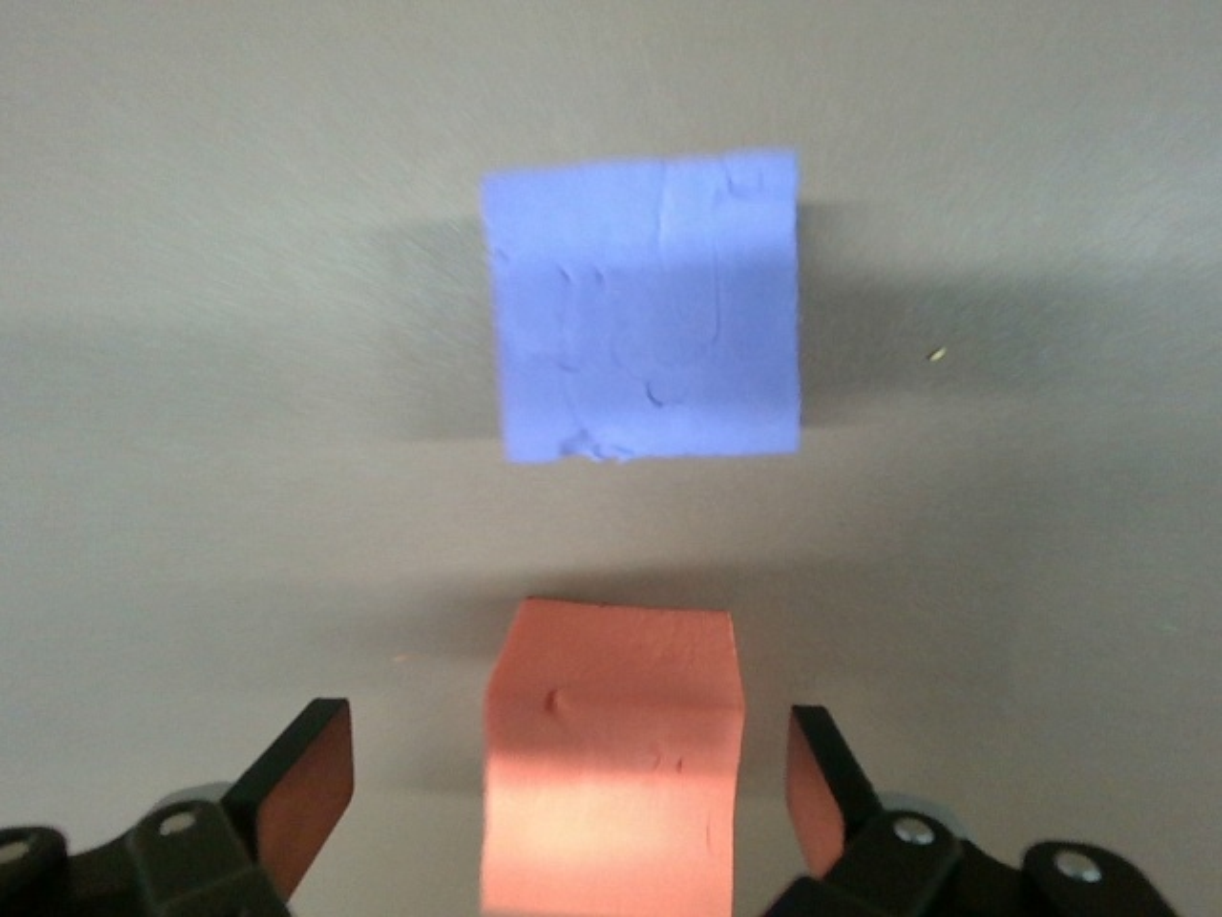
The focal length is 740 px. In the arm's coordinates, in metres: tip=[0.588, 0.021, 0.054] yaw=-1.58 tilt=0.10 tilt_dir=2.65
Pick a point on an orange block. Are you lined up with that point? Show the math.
Orange block: at (611, 767)
Where the gripper would land: (573, 730)
Error right in the image ~ 0.009 m
Error up in the image ~ -0.009 m
Image right, in the arm's axes = (cos(yaw), sin(yaw)) = (cos(-1.58), sin(-1.58)) = (-0.009, -1.000)
Image up, in the arm's axes = (-sin(yaw), cos(yaw)) = (1.000, -0.009)
Move = error right * image right + error up * image up = 0.009 * (-0.009, -1.000) + (-0.009) * (1.000, -0.009) = (-0.009, -0.009) m
Target = tip + move = (0.588, 0.021) + (-0.009, -0.009) = (0.579, 0.012) m
Length of the move = sqrt((-0.009)**2 + (-0.009)**2) = 0.013 m
Lined up (within 0.02 m)? 0.013 < 0.02, so yes
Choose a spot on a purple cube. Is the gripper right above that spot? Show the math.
Purple cube: at (648, 308)
Where the gripper would land: (573, 730)
Error right in the image ~ 0.019 m
Error up in the image ~ 0.095 m
Image right, in the arm's axes = (cos(yaw), sin(yaw)) = (cos(-1.58), sin(-1.58)) = (-0.009, -1.000)
Image up, in the arm's axes = (-sin(yaw), cos(yaw)) = (1.000, -0.009)
Move = error right * image right + error up * image up = 0.019 * (-0.009, -1.000) + 0.095 * (1.000, -0.009) = (0.095, -0.020) m
Target = tip + move = (0.588, 0.021) + (0.095, -0.020) = (0.683, 0.001) m
Length of the move = sqrt(0.095**2 + (-0.020)**2) = 0.097 m
Lined up (within 0.02 m)? 0.097 >= 0.02, so no
